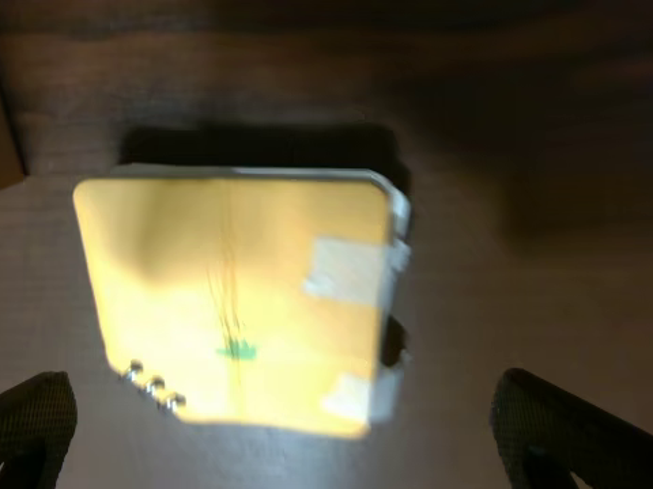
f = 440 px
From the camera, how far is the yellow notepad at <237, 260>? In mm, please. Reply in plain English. The yellow notepad at <237, 260> has a depth from the camera of 113 mm.
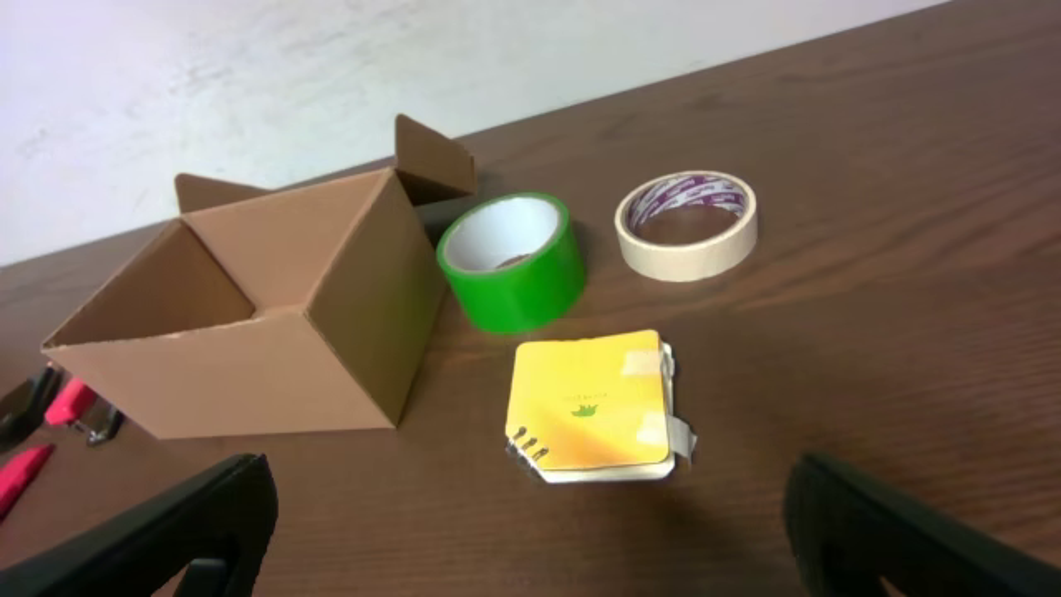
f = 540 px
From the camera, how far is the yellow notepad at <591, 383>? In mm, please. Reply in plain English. The yellow notepad at <591, 383> has a depth from the camera of 279 mm.
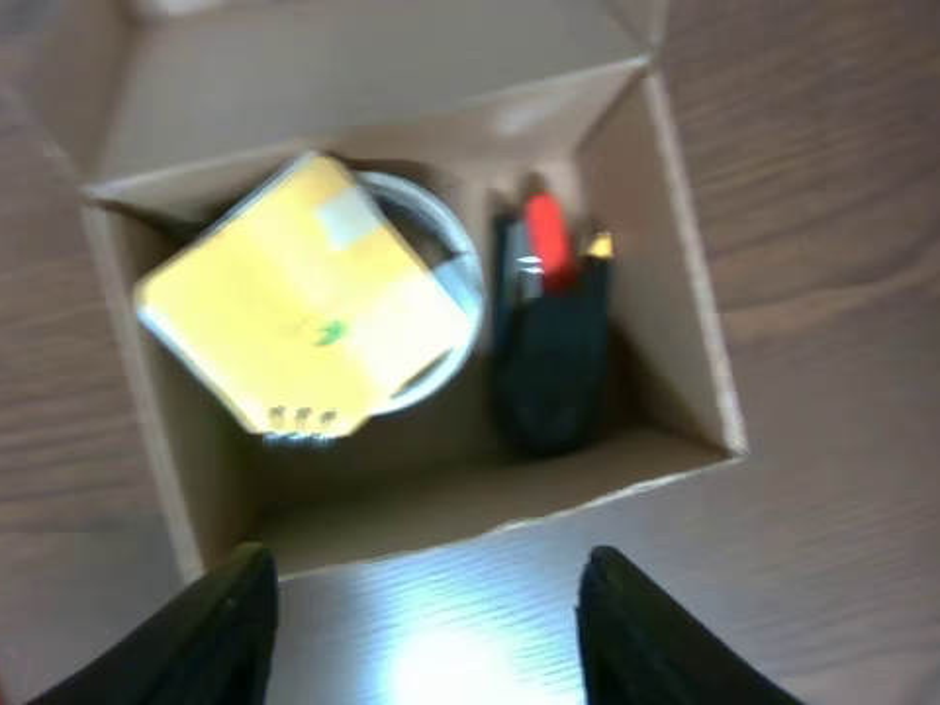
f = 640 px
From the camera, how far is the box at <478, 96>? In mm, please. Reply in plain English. The box at <478, 96> has a depth from the camera of 214 mm.
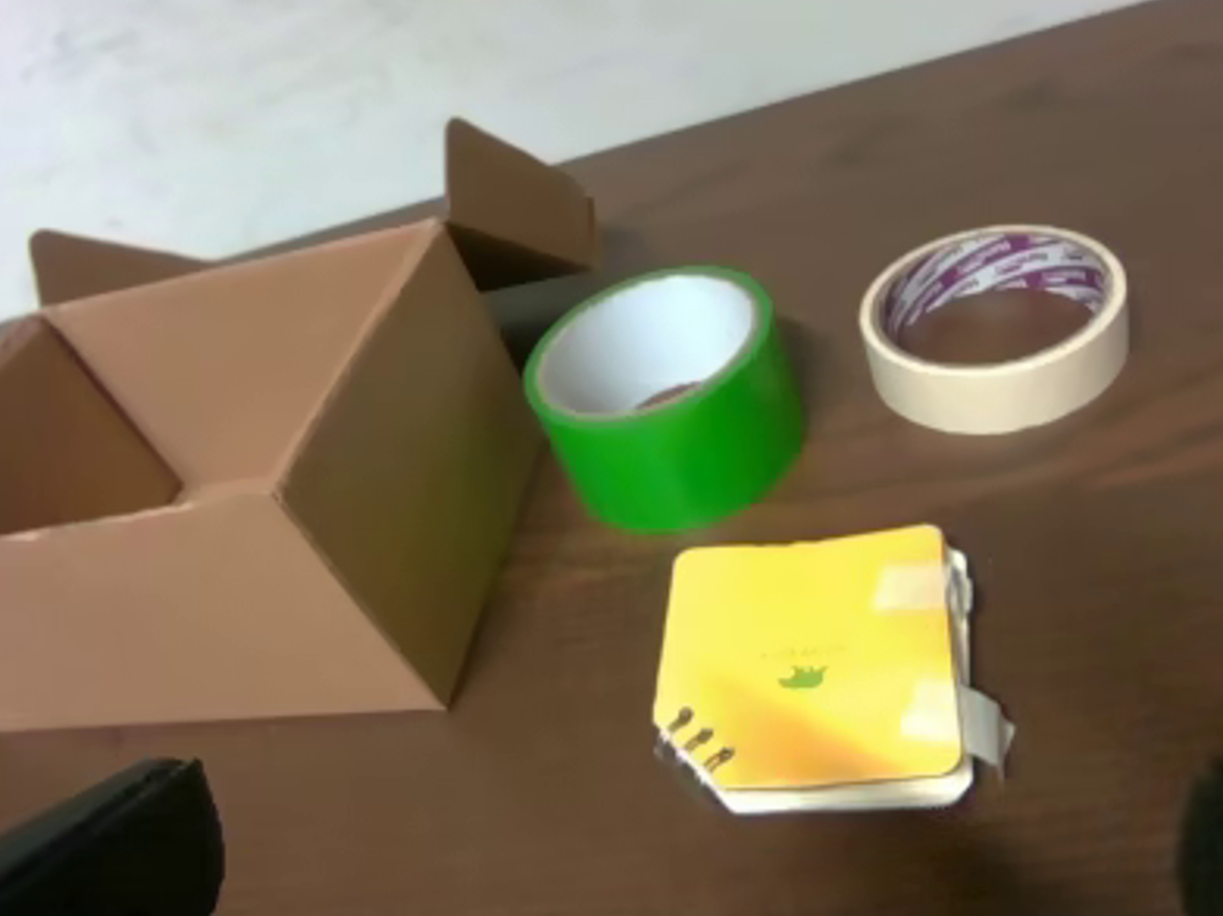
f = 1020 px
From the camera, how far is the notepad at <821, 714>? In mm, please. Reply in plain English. The notepad at <821, 714> has a depth from the camera of 259 mm.
